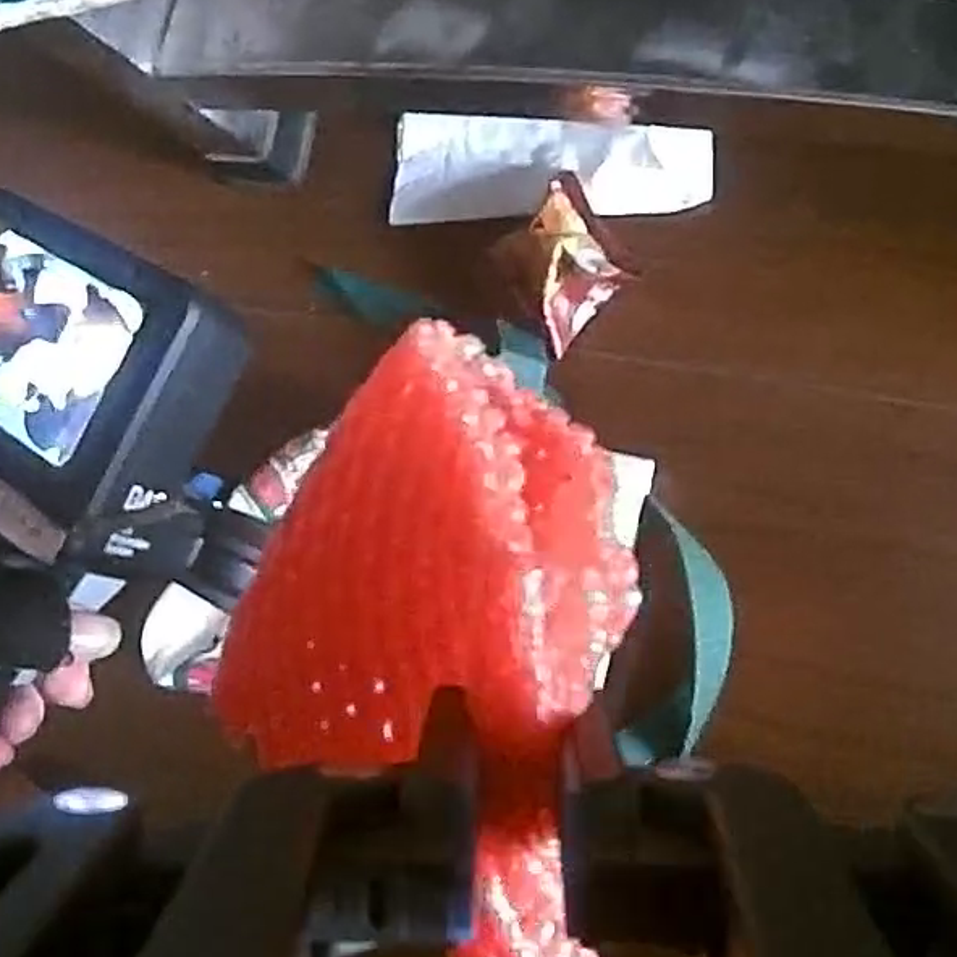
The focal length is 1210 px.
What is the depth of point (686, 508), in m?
0.425
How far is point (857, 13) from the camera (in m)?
0.308
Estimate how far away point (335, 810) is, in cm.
9.1
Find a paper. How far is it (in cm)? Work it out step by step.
Location: (453, 164)
Edge pixels: (396, 169), (712, 169)
Size in pixels = 712 - 396 = 316 px
True size: about 12.5 cm
Distance from the camera = focal length * true size / size in pixels = 1210 * 12.5 / 316 = 47.9 cm
